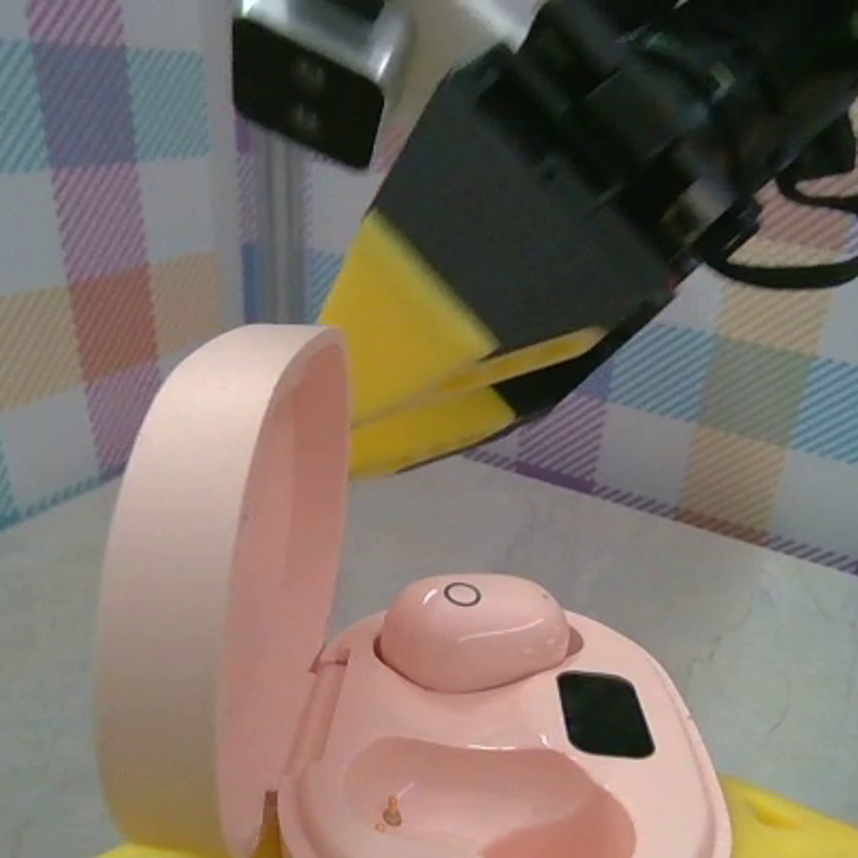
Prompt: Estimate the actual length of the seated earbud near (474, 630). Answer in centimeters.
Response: It measures roughly 2.1 centimeters.

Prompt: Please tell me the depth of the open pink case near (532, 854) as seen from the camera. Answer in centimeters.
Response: It's about 7.1 centimeters away.

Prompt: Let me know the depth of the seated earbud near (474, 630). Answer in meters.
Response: Depth: 0.088 meters.

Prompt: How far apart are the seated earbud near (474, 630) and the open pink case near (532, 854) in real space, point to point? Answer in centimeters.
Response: roughly 2.4 centimeters

